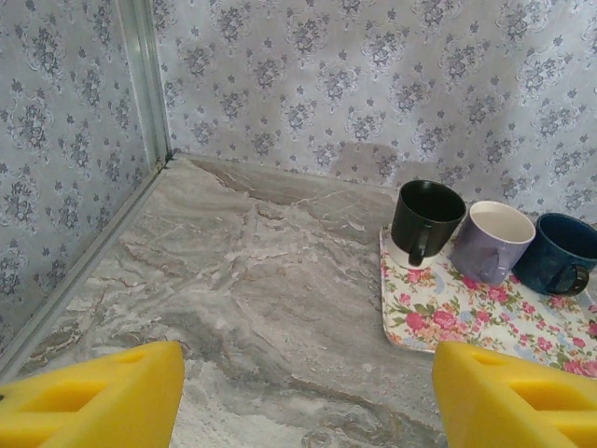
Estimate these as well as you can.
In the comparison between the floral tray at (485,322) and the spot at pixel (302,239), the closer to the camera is the floral tray at (485,322).
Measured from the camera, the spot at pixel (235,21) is 0.545 meters away.
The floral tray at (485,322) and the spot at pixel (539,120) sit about 0.340 meters from each other.
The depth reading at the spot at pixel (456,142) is 0.618 meters.
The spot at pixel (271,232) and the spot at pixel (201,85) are 0.286 meters apart.
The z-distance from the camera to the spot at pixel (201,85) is 0.619 meters.
